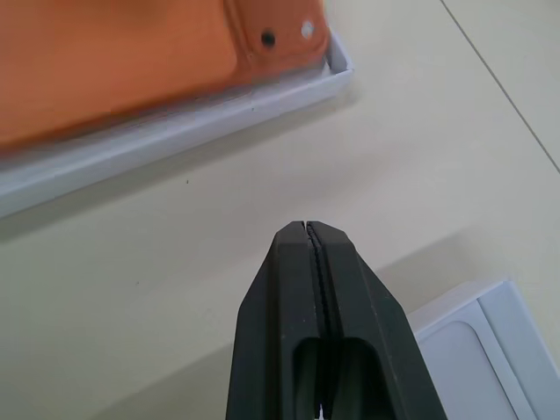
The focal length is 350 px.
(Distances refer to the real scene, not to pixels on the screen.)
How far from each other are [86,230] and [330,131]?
0.13m

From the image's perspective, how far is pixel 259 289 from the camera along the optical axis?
7.2 centimetres

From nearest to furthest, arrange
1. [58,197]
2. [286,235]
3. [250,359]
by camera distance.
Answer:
[250,359], [286,235], [58,197]

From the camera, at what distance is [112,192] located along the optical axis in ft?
0.51

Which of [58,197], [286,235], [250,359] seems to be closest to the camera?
[250,359]

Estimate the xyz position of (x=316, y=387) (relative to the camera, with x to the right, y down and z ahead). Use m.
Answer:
(0.007, 0.032, 0.063)

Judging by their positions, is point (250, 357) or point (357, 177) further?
point (357, 177)

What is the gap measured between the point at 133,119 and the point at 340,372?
0.14 m

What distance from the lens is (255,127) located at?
0.18m

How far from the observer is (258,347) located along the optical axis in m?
0.06

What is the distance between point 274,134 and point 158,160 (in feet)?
0.19

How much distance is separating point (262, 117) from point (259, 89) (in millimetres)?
15

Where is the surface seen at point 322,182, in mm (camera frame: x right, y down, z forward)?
(22, -14, 179)

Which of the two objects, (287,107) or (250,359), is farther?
(287,107)

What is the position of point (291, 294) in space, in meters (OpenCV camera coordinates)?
(0.002, 0.016, 0.065)

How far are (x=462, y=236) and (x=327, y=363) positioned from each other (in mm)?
155

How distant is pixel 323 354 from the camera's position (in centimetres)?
6.1

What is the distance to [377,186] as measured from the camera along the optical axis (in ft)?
0.61

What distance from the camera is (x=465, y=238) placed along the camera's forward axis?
18.8 cm

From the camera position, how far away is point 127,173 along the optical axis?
0.16m

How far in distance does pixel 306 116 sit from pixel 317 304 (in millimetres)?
137

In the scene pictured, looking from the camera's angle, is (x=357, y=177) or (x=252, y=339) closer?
(x=252, y=339)

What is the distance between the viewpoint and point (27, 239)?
143 mm
